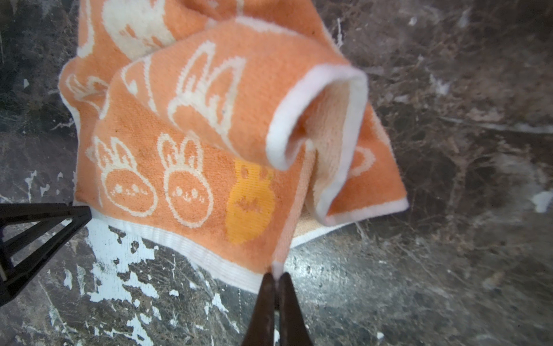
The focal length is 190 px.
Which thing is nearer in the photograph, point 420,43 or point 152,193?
point 420,43

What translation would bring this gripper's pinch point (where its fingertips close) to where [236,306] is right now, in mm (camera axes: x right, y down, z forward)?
(-33, 57, 72)

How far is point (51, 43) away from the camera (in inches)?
7.65

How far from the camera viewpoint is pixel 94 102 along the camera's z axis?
0.157 meters

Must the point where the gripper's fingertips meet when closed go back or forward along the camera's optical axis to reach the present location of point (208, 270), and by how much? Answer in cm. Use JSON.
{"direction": "forward", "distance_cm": 5.6}

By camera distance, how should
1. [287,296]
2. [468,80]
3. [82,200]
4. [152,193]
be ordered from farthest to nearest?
[82,200], [152,193], [468,80], [287,296]

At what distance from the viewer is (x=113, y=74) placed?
126 millimetres

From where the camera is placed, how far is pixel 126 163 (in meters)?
0.144

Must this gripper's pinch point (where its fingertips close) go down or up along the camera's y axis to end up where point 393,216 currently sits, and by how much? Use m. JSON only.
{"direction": "up", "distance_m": 0.025}

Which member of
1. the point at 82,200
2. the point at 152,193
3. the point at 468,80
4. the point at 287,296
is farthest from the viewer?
the point at 82,200

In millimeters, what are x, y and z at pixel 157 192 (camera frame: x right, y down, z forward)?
(-89, 13, 147)

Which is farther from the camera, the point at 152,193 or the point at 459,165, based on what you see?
the point at 152,193

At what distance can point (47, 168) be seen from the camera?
21.8 centimetres

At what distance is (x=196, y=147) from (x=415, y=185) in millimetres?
140

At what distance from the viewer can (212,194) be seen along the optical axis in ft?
0.440

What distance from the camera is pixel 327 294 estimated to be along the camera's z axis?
0.142 m

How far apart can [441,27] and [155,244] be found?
260 millimetres

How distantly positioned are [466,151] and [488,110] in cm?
2.2

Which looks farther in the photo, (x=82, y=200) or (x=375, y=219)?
(x=82, y=200)

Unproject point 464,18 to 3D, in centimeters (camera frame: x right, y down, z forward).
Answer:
(10.1, -7.8, 10.3)

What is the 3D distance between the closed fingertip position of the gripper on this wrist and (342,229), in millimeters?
63

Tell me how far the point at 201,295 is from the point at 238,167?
0.127 m

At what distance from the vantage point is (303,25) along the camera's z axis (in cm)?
10.7

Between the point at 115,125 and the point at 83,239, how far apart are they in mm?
165

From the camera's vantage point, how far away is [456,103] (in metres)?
0.108

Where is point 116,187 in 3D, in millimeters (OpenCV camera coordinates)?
(-126, 11, 153)
